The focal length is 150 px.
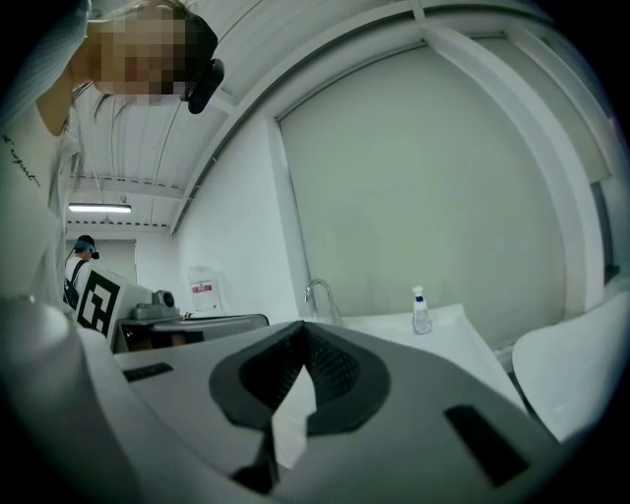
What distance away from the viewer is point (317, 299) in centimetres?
88.3

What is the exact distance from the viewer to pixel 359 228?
0.757m

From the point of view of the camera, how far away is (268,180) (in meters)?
0.923

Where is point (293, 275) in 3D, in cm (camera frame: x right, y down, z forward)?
(-9.4, 13.2, 82.9)

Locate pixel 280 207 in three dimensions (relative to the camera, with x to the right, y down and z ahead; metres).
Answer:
(-0.185, -0.272, 0.876)

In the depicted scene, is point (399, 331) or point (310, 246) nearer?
point (399, 331)

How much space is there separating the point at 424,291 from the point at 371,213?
0.465 m

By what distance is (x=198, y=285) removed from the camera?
1.227 meters

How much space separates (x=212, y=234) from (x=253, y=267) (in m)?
0.864

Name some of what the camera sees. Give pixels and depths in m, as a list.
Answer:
- bottle (421, 309): 0.397 m

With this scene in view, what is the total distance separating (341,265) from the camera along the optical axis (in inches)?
32.05

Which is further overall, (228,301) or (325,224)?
(228,301)

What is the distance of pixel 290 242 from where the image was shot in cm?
87.3

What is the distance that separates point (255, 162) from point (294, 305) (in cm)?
106.9

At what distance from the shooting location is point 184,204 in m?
2.118

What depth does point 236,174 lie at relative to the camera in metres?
1.168

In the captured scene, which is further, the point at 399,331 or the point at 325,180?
the point at 325,180
